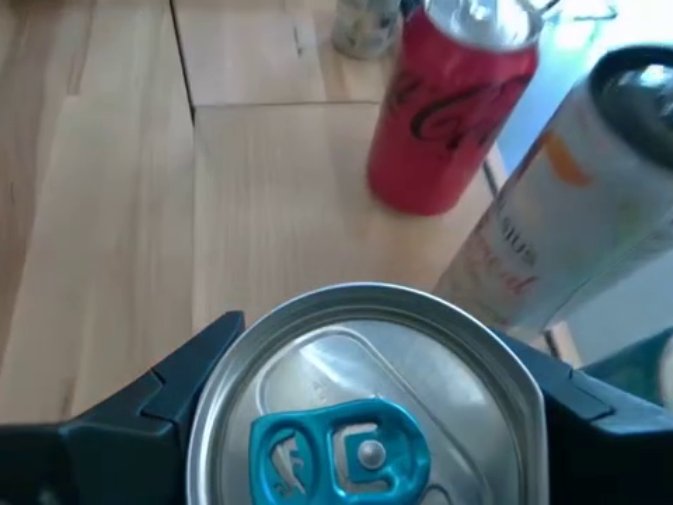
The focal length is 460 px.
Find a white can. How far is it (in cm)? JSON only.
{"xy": [633, 174], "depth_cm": 12.8}
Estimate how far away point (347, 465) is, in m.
0.06
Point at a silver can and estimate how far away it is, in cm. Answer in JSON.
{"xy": [368, 379], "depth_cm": 6.9}
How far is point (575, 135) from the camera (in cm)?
13.5
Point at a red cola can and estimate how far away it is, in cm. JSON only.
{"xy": [467, 56], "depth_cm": 19.0}
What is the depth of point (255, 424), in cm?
6.3
